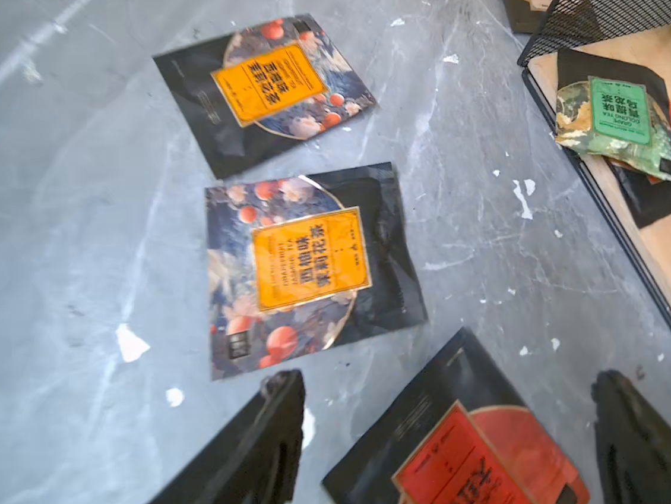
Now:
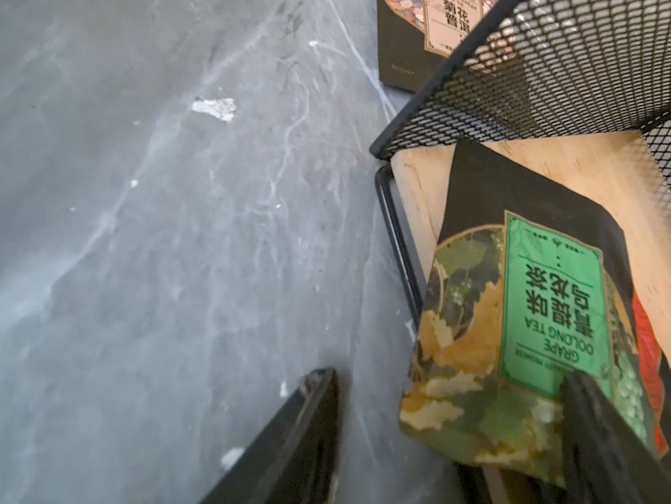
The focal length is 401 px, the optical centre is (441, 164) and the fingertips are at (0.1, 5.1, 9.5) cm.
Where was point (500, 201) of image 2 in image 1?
[585, 72]
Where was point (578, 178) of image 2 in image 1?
[631, 55]
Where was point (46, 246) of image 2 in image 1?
[420, 112]
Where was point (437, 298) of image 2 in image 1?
[561, 108]
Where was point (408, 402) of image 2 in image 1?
[557, 137]
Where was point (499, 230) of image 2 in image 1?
[586, 83]
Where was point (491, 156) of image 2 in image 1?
[577, 53]
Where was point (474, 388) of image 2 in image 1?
[583, 135]
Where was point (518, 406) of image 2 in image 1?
[604, 141]
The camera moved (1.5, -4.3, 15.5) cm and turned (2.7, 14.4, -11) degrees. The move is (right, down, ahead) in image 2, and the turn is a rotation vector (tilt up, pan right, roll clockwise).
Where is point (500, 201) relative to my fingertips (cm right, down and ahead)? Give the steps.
Same point in image 1: (585, 72)
Lens distortion: small, but non-square pixels can throw off triangulation
Estimated depth ~ 12.3 cm
Right of the camera = (x - centre x) * depth / focal length = (500 - 441) * 12.3 / 401 = 1.8 cm
Down from the camera = (y - centre y) * depth / focal length = (201 - 164) * 12.3 / 401 = 1.1 cm
From the fingertips = (right, down, depth) - fingertips = (1.8, 1.1, 12.3) - (0.1, 5.1, 9.5) = (1.7, -4.0, 2.8) cm
Is that point where the fingertips would close? no
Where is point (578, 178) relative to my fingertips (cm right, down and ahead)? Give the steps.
Same point in image 1: (631, 55)
Lens distortion: small, but non-square pixels can throw off triangulation
Estimated depth ~ 18.3 cm
Right of the camera = (x - centre x) * depth / focal length = (578 - 441) * 18.3 / 401 = 6.3 cm
Down from the camera = (y - centre y) * depth / focal length = (178 - 164) * 18.3 / 401 = 0.6 cm
From the fingertips = (right, down, depth) - fingertips = (6.3, 0.6, 18.3) - (0.1, 5.1, 9.5) = (6.2, -4.5, 8.8) cm
Is that point where the fingertips would close? no
